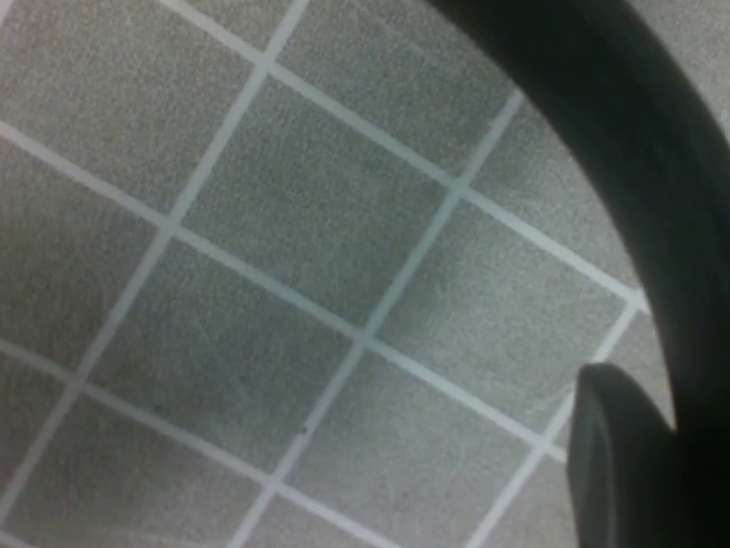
(1) Can you tell how far point (x=226, y=461) is from the camera?
Solution: 182 mm
(2) How far back from the lens is point (x=125, y=344)?
Solution: 175 mm
(3) Find the distance between point (x=133, y=322) and point (x=546, y=381).
Solution: 98 mm
(4) distance from camera to point (x=498, y=238)?
Solution: 181 mm
